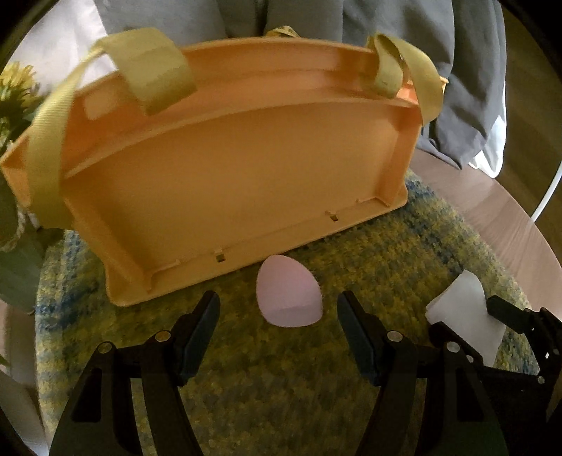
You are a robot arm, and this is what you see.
(1) Between the orange plastic basket seen at (x=228, y=175) and pixel (x=318, y=216), what's the distance in mm? Tell me briefly.
Solution: My estimate is 85 mm.
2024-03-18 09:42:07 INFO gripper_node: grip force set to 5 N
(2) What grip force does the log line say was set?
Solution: The grip force was set to 5 N.
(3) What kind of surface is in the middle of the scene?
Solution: It is a mottled green and yellowish textile surface, like a rug or mat.
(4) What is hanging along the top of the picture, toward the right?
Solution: A grey curtain
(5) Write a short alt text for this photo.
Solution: Black gripper fingers reach toward a small pink egg-shaped object in front of an orange bin.
